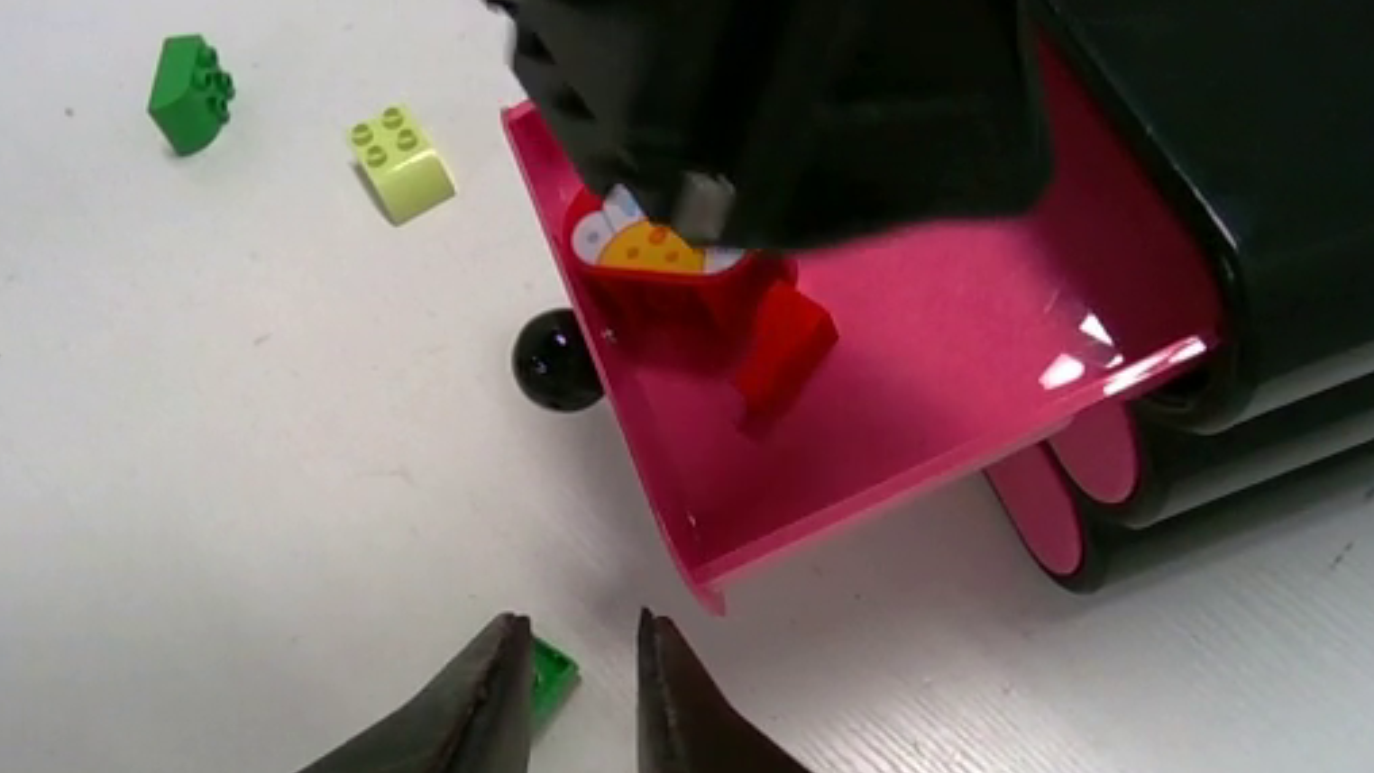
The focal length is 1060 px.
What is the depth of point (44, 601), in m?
0.434
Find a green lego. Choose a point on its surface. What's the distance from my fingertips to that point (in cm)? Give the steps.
Where the fingertips would meet: at (583, 642), depth ~ 14.9 cm
Green lego: at (190, 87), depth ~ 50.3 cm
Forward = object depth - fingertip depth = 50.3 - 14.9 = 35.4 cm
Right of the fingertips ~ -20.3 cm
Down from the fingertips ~ -22.5 cm
Distance = sqrt(forward**2 + right**2 + down**2) = sqrt(35.4**2 + (-20.3)**2 + (-22.5)**2) = 46.6 cm
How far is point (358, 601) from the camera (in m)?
0.416
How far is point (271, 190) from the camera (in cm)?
50.9
